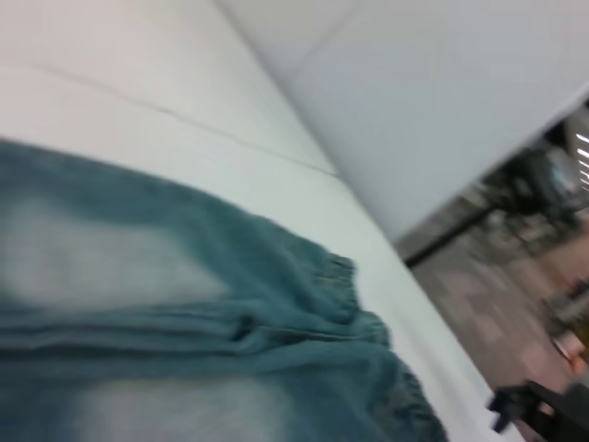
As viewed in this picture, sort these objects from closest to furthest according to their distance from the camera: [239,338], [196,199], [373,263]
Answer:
1. [239,338]
2. [196,199]
3. [373,263]

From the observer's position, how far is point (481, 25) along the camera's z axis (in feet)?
2.972

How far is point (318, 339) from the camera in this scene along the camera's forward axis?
1.453ft

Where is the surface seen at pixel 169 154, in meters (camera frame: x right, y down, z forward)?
(-0.113, -0.066, 0.535)

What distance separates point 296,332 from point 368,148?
632mm

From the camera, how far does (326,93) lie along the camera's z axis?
40.73 inches

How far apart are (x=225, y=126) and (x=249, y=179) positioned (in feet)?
0.311

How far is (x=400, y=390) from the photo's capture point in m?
0.493

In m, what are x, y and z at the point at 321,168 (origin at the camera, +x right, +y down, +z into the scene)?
(0.055, -0.092, 0.937)

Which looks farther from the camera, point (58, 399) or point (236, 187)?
point (236, 187)

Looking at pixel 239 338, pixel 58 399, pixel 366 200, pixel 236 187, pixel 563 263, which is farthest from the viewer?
pixel 563 263

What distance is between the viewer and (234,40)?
1057mm

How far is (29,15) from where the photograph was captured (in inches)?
19.99

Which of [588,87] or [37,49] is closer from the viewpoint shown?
[37,49]

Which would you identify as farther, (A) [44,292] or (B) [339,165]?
(B) [339,165]

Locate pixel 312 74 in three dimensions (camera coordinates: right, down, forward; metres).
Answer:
(0.044, -0.279, 1.047)

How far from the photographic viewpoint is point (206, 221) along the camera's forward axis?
46.6 centimetres

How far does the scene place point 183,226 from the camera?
43.9 cm

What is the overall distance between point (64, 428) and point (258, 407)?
0.466 feet

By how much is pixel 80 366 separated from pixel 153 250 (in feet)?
0.434

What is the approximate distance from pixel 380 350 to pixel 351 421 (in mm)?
73

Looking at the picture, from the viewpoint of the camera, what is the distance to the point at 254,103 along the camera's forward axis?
2.890ft

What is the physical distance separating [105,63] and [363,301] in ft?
1.276
